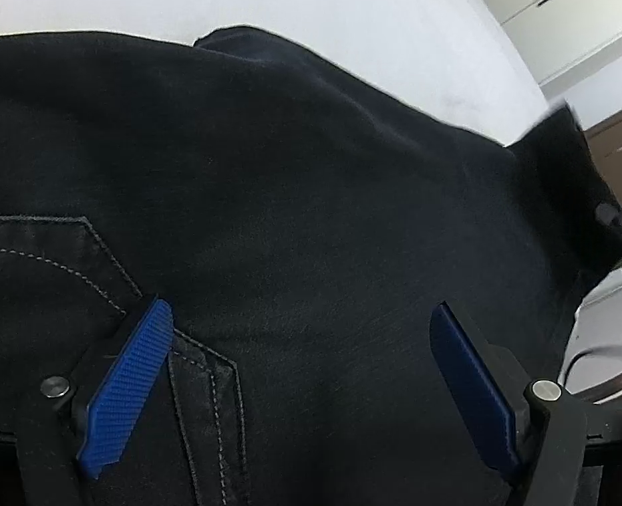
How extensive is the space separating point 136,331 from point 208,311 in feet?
0.144

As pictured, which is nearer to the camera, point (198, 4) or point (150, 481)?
point (150, 481)

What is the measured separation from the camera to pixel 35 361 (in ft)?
0.281

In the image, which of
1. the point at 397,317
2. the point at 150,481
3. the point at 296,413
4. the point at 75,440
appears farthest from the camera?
the point at 397,317

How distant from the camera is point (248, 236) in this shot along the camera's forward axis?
0.487 feet

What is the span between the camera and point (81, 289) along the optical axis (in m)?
0.103

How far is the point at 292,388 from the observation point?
0.465 feet

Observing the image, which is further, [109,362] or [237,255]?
[237,255]

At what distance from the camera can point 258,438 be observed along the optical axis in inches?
5.01

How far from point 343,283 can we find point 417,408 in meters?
0.065

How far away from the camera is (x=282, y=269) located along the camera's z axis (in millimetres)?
154

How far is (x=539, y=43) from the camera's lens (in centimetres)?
209.6

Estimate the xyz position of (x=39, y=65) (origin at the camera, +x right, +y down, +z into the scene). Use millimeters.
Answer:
(-87, -57, 102)

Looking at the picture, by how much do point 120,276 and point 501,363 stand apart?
0.103m

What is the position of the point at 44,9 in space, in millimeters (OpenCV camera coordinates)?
(-108, -94, 120)

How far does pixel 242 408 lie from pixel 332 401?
1.44 inches

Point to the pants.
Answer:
(567, 166)

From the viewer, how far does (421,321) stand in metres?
0.190
